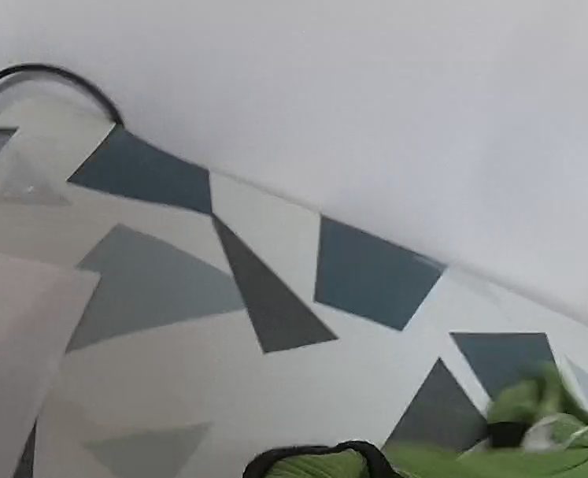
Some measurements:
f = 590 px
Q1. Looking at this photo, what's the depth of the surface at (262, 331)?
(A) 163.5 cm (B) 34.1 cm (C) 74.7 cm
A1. (B) 34.1 cm

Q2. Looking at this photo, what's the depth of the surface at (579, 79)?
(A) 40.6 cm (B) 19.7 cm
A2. (A) 40.6 cm

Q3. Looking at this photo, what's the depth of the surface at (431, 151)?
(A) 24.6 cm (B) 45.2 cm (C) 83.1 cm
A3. (B) 45.2 cm

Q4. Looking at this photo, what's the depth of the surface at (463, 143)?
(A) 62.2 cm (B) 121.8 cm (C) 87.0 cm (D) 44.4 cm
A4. (D) 44.4 cm

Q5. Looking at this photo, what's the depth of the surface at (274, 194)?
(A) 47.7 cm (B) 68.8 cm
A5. (A) 47.7 cm

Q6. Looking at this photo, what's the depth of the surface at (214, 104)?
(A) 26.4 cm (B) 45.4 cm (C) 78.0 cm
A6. (B) 45.4 cm

